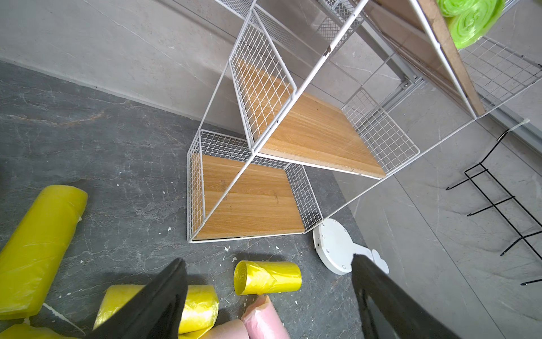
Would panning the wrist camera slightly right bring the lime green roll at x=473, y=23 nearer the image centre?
yes
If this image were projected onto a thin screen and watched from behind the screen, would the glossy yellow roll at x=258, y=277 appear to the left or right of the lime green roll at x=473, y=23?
right
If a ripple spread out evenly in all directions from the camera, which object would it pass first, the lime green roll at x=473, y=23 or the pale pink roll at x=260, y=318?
the lime green roll
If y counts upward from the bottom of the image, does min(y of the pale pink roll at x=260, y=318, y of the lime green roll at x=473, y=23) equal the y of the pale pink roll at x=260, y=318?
yes
